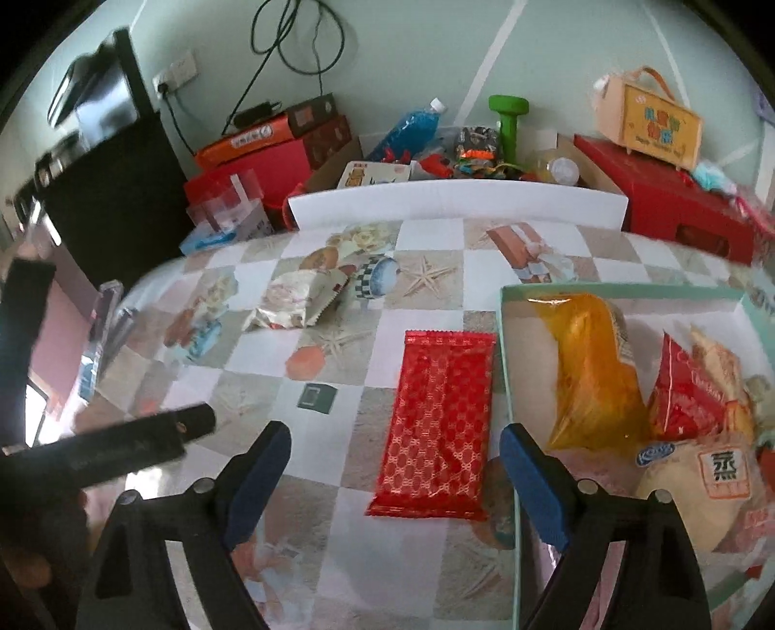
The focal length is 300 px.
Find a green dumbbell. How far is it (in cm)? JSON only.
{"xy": [509, 116], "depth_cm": 37.9}
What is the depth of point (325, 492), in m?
0.150
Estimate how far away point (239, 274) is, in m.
0.296
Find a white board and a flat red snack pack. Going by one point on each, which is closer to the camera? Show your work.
White board: pixel (455, 201), depth ≈ 28.8 cm
Flat red snack pack: pixel (438, 427), depth ≈ 15.4 cm
Compare the depths: 15.4 < 28.8
Closer: flat red snack pack
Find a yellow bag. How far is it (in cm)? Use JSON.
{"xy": [593, 375], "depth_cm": 12.1}
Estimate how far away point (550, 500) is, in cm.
6.4
